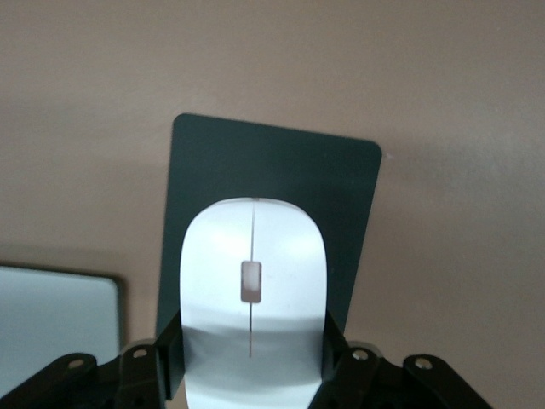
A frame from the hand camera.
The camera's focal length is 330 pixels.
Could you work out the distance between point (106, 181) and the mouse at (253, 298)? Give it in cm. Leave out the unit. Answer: 20.4
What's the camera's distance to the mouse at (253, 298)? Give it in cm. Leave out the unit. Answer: 12.5
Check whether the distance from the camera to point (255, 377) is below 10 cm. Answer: nope
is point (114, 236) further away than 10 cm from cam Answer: yep
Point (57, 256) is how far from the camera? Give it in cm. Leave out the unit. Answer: 28.6
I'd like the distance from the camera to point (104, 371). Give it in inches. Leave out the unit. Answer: 4.3
